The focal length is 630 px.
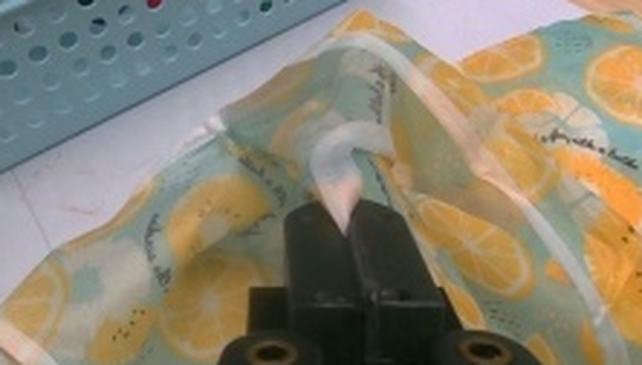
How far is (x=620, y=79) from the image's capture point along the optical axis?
0.306m

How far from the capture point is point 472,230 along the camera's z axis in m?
0.185

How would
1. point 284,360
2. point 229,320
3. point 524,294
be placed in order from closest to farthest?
1. point 284,360
2. point 524,294
3. point 229,320

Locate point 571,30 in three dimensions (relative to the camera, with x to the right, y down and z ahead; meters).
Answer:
(0.126, -0.076, 0.330)

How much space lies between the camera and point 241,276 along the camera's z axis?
227mm

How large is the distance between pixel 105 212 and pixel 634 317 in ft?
0.712

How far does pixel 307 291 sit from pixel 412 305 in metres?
0.014

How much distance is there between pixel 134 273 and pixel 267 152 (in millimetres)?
61

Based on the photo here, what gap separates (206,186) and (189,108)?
119mm

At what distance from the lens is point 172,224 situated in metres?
0.215

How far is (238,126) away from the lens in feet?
0.728

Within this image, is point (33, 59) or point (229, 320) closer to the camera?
point (229, 320)

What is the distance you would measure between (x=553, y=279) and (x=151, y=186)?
0.139 metres

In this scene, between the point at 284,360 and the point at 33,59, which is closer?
the point at 284,360

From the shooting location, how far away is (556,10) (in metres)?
0.367

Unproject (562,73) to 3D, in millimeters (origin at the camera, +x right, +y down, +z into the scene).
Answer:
(114, -51, 309)

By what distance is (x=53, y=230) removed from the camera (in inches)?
11.04

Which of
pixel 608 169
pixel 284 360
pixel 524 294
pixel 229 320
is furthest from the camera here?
pixel 608 169

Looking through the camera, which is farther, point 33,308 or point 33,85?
point 33,85

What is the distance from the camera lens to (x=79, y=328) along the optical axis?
0.645ft

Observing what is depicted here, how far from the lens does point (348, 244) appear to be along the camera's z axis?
0.339 ft

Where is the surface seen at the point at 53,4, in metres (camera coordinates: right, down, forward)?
(-0.115, -0.077, 0.268)

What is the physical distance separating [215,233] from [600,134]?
7.02 inches
